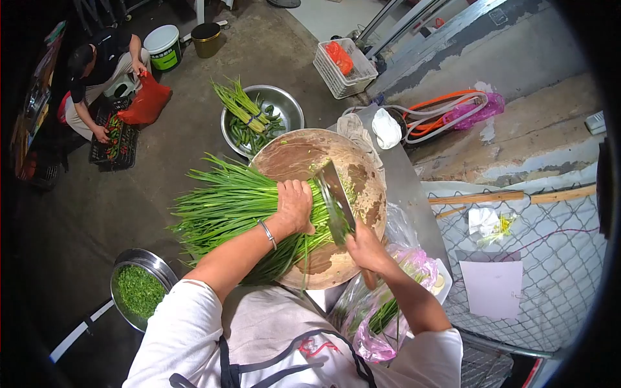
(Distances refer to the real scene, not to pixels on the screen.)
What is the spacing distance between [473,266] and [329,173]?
104.6 centimetres

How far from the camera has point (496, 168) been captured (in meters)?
0.546

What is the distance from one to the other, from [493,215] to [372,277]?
0.758 m

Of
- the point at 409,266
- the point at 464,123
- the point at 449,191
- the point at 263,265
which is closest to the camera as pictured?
the point at 263,265

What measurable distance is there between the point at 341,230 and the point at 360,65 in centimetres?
166.3

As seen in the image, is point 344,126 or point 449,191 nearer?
point 344,126

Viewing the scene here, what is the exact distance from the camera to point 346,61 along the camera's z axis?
1.326m

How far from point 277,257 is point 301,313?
22.4 centimetres

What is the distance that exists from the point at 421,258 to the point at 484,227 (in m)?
0.474

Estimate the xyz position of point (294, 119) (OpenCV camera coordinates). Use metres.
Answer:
(-0.091, -0.517, 1.416)

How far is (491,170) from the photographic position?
1.873 feet

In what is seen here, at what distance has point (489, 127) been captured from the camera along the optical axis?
0.728 m

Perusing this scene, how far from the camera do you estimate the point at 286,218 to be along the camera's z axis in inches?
15.45

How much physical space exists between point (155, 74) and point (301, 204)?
1.538 metres

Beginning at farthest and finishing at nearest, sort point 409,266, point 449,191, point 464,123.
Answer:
point 464,123, point 449,191, point 409,266

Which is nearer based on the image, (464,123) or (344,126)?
(344,126)

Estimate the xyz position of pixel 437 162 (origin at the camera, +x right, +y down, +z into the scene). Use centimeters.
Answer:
(73.9, -15.4, 95.3)

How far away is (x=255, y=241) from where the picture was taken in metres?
0.325

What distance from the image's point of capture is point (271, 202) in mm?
455

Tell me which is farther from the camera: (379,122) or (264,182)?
(379,122)

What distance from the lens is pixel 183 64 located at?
3.863 feet

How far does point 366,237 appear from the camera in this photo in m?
0.387

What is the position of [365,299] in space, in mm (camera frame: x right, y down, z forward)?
(183, 344, 539)
